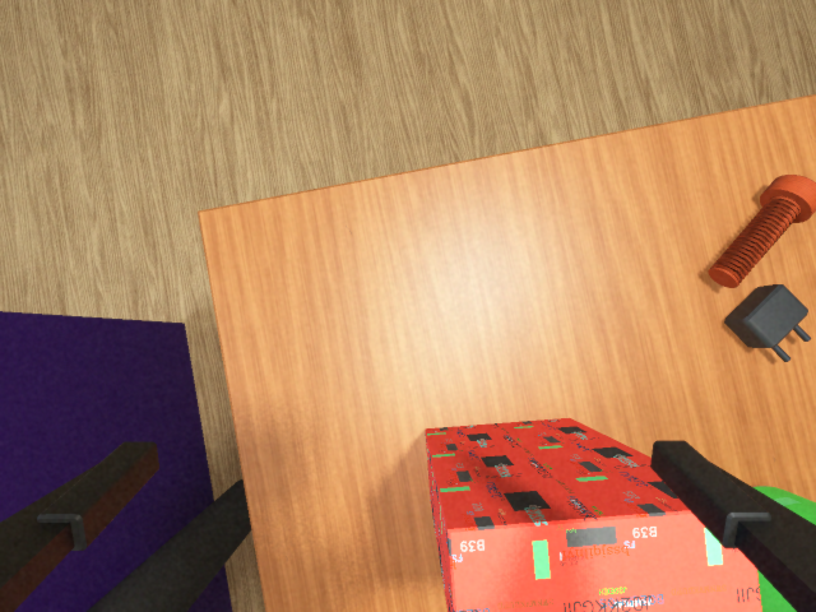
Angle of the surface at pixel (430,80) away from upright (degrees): 90
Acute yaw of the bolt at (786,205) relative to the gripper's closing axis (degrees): 48
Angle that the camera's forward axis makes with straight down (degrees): 4
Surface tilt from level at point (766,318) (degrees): 0
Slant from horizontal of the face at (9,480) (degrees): 90
